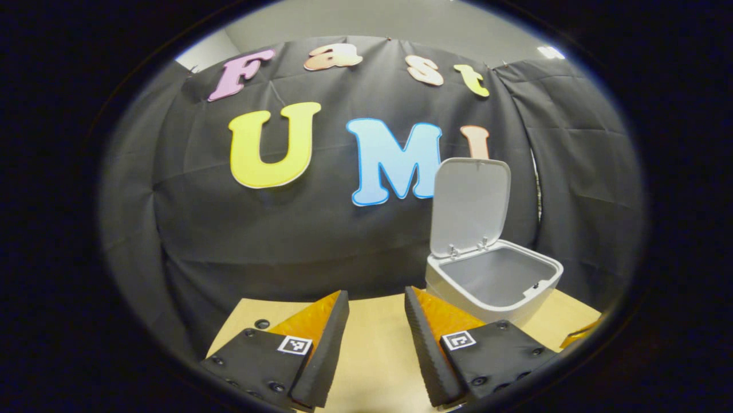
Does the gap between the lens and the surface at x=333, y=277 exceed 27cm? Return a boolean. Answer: true
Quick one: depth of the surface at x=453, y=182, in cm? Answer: The distance between the lens and the surface at x=453, y=182 is 30.7cm.
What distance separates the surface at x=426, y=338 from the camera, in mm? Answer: The distance from the camera to the surface at x=426, y=338 is 69mm.
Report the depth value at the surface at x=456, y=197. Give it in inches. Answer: The distance between the lens and the surface at x=456, y=197 is 12.4in.
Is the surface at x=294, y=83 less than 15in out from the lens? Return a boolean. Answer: false
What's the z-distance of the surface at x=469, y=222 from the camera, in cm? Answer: The estimated depth of the surface at x=469, y=222 from the camera is 33.6cm.
